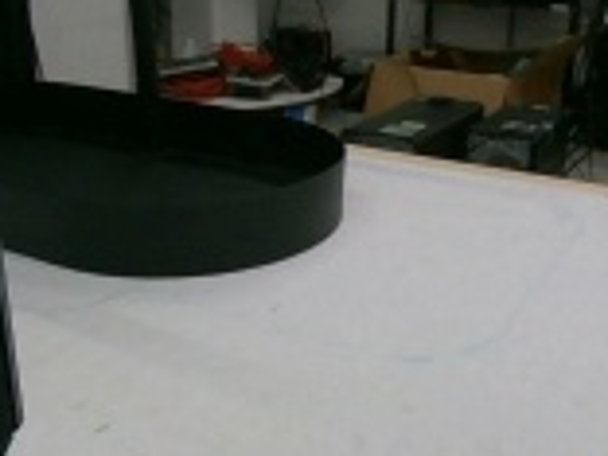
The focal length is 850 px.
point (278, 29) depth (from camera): 3293 mm
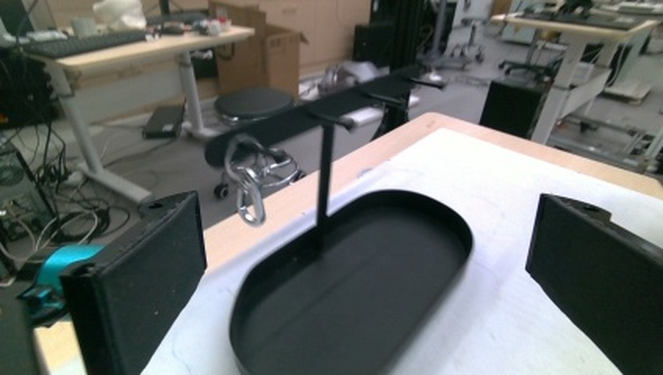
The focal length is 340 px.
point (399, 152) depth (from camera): 645 mm
